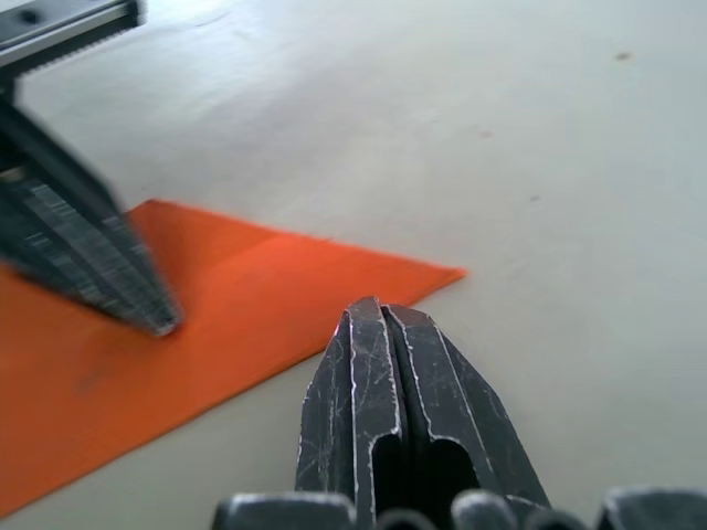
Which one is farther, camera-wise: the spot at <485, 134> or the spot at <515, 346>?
spot at <485, 134>
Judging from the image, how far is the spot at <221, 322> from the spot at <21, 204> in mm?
55
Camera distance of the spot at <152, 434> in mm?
96
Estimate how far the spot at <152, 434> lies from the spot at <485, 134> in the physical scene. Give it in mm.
124
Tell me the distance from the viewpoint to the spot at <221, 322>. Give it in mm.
110
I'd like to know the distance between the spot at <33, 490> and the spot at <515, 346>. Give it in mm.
110
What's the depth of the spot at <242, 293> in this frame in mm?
114
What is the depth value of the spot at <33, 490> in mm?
92
